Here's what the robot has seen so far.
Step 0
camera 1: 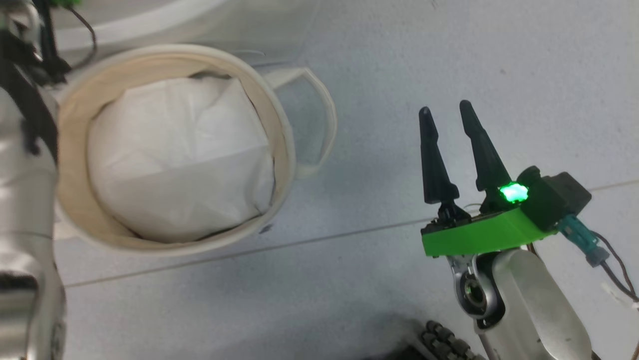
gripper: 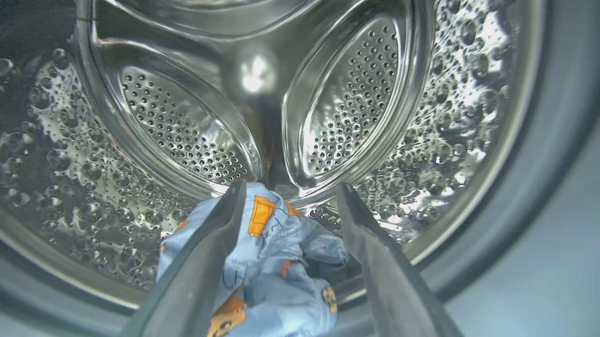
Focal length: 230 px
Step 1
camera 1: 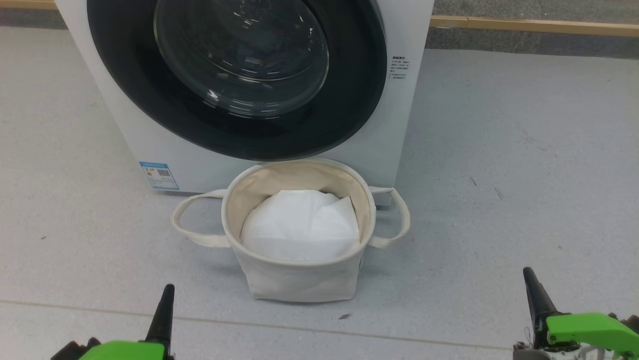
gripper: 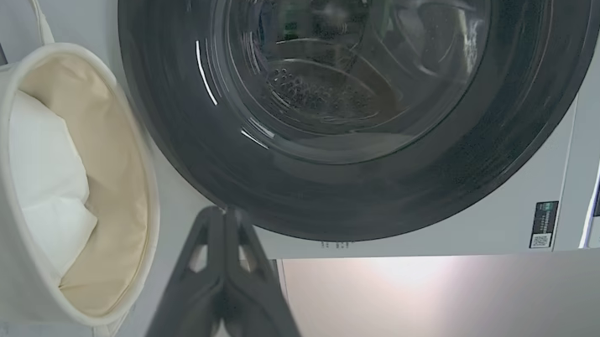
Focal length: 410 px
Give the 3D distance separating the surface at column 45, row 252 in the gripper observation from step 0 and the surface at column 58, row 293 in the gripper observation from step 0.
Approx. 3.6 cm.
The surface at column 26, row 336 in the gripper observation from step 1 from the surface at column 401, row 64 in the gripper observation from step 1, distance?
Approx. 66.3 cm.
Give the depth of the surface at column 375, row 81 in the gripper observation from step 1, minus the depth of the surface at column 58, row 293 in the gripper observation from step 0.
34.2 cm.
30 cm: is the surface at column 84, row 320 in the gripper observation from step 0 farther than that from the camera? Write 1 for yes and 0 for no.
0
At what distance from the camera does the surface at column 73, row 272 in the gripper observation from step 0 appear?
Approx. 17.4 cm.
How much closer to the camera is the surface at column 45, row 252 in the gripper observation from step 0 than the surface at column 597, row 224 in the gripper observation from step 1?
35.1 cm.
